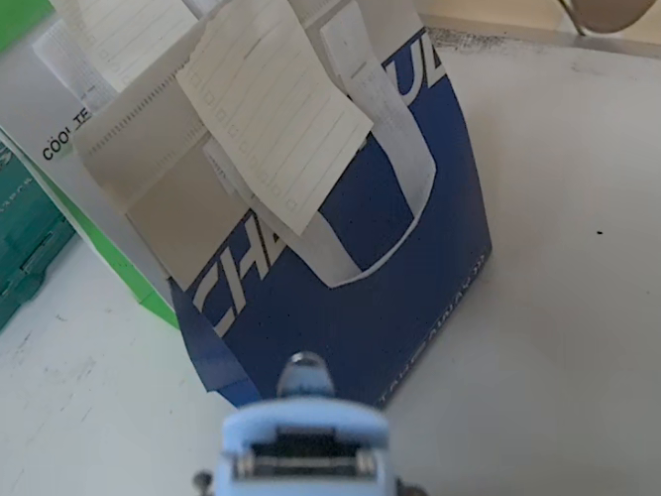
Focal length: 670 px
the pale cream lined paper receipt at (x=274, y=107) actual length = 4 inches.
